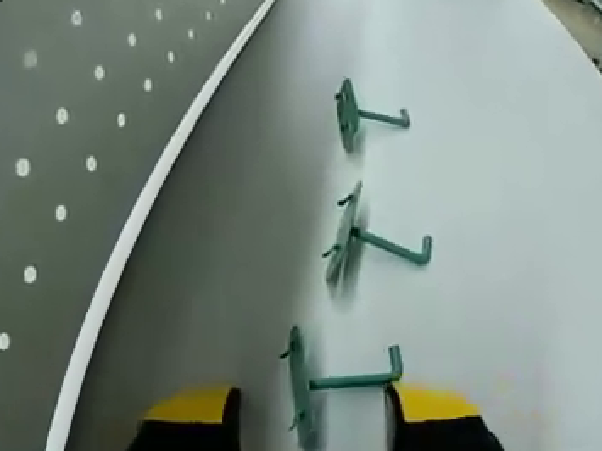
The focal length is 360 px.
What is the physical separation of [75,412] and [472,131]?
258mm

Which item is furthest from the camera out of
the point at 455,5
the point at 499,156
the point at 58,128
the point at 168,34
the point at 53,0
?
the point at 455,5

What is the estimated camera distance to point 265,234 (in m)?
0.162

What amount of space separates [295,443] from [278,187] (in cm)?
11.7

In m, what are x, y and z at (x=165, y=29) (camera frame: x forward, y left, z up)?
(0.153, 0.069, 0.099)

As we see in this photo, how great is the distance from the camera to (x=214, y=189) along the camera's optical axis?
17.7 centimetres

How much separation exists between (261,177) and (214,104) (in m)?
0.073

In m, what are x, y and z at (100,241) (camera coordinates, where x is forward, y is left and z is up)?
(0.138, 0.087, -0.007)

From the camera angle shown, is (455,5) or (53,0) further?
(455,5)

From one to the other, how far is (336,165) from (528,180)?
0.112m

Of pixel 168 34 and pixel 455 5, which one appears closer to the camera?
pixel 168 34

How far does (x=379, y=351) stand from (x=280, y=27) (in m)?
0.264

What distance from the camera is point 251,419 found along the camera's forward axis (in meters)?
0.119

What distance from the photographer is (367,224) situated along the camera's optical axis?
0.163 metres

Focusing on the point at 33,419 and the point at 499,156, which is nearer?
the point at 33,419

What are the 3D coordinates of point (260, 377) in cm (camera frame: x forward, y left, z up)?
(12.8, 1.6, -5.8)

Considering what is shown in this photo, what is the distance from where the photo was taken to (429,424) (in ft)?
0.266

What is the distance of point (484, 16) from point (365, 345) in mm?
361

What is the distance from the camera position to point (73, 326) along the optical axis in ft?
0.403

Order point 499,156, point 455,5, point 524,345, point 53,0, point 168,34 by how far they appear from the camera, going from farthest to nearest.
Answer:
point 455,5
point 499,156
point 168,34
point 524,345
point 53,0

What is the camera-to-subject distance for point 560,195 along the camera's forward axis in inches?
6.64

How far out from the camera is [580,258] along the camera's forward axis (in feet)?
0.481

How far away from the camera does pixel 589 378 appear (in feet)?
0.371
